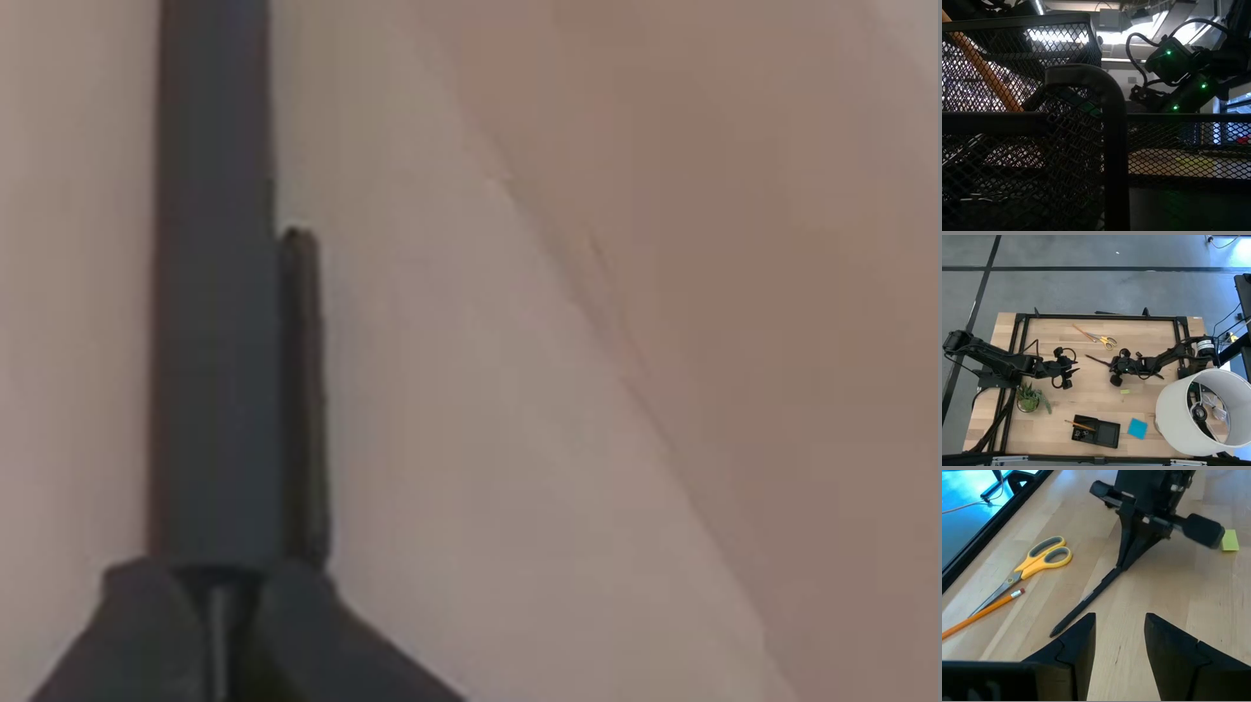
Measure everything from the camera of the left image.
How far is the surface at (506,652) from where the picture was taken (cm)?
Approx. 10.7 cm
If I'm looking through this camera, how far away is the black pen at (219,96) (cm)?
Approx. 11.9 cm
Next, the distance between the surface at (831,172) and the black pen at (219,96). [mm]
Approx. 52 mm
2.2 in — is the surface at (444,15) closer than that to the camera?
No
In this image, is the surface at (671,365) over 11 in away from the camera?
No
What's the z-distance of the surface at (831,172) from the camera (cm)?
Approx. 13.8 cm
